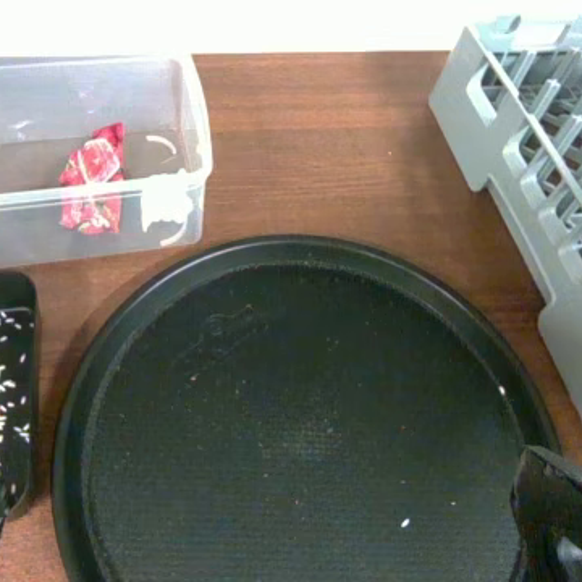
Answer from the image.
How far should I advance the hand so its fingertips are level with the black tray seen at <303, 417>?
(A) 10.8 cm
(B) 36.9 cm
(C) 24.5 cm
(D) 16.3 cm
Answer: (C) 24.5 cm
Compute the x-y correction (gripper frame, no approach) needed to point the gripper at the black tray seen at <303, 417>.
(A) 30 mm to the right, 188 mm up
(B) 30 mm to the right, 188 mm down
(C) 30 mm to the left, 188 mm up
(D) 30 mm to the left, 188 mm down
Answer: (B) 30 mm to the right, 188 mm down
